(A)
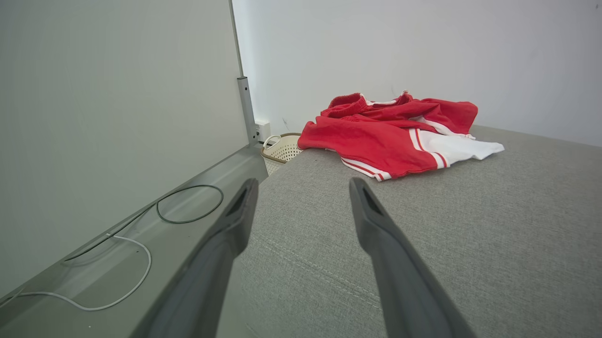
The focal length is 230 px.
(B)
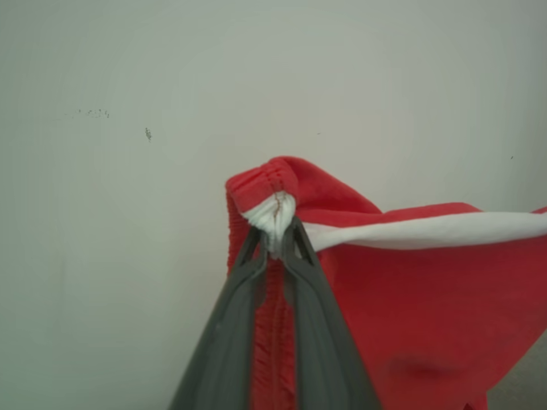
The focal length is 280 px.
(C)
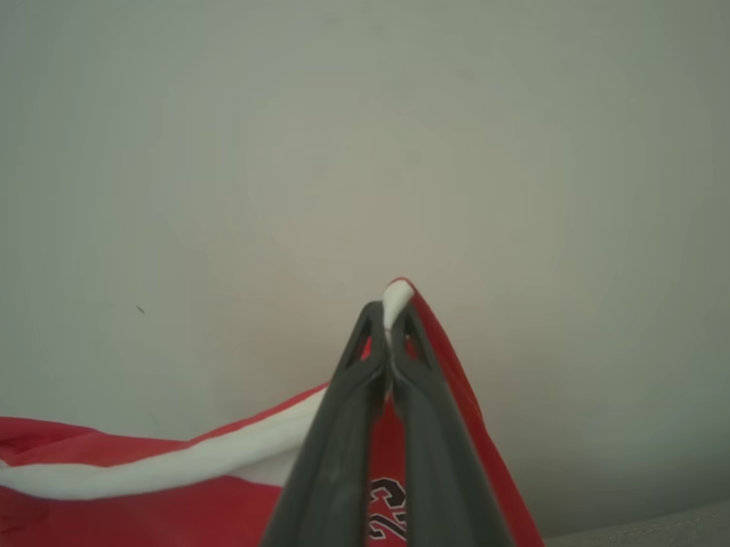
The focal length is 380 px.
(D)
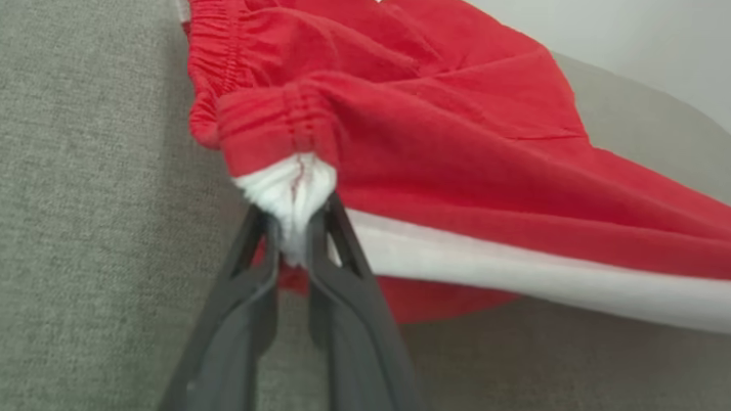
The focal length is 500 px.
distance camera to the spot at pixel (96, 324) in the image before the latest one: 391 millimetres
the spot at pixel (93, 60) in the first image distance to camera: 504 millimetres
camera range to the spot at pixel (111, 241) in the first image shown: 630 millimetres
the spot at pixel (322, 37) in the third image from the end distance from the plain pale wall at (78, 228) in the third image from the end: 283 millimetres
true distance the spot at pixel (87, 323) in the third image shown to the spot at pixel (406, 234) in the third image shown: 328 millimetres
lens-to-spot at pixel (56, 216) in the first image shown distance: 500 millimetres
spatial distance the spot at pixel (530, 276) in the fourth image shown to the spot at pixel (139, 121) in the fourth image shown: 141 millimetres
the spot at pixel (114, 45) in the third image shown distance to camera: 311 millimetres
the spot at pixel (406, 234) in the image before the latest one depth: 318 millimetres
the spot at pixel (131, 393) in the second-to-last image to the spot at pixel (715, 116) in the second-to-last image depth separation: 179 millimetres
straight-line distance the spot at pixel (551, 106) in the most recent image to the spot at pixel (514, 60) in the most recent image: 34 millimetres
